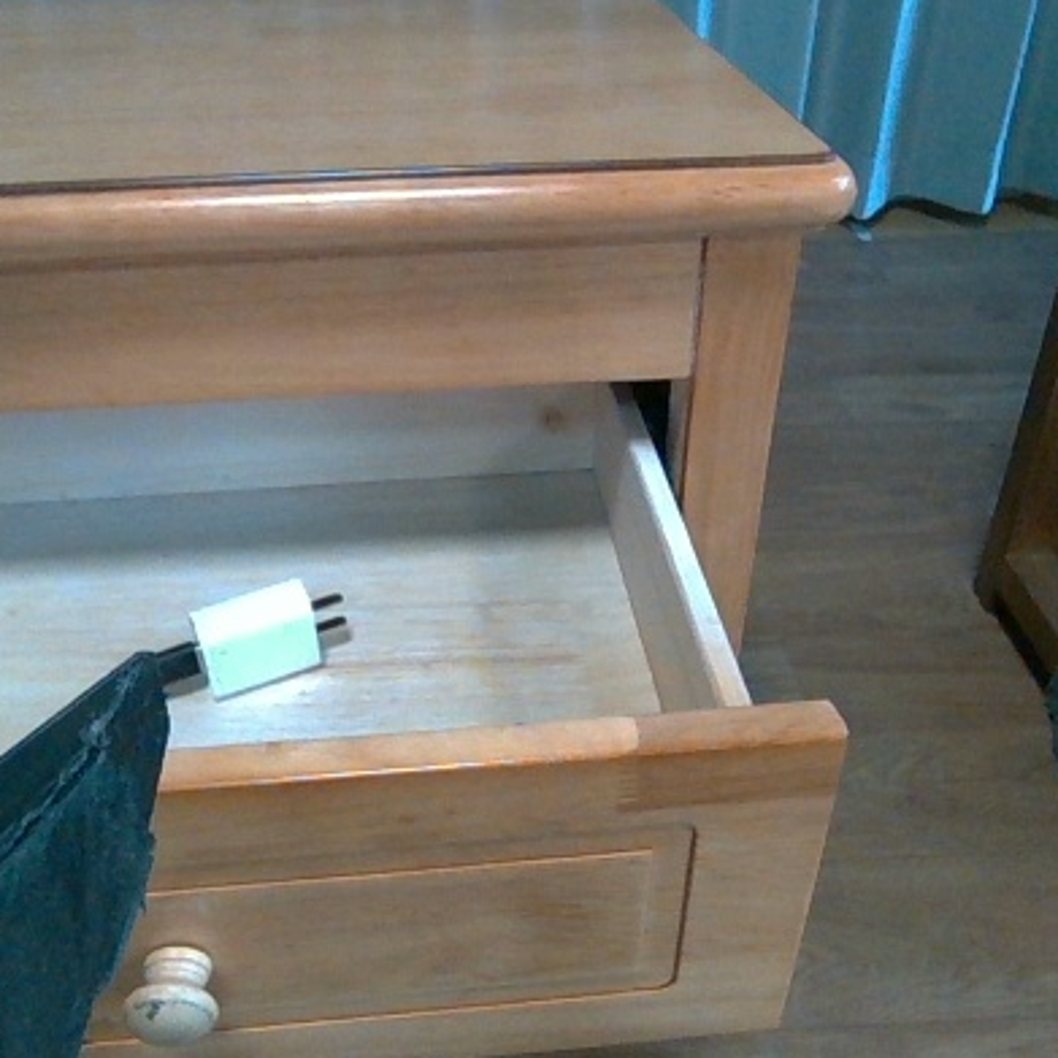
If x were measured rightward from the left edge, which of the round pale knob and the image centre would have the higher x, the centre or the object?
the centre

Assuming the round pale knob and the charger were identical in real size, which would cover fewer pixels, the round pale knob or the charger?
the charger

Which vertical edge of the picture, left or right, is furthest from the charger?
right

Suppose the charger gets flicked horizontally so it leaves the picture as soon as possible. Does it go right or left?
left

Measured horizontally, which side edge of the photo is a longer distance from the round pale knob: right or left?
right

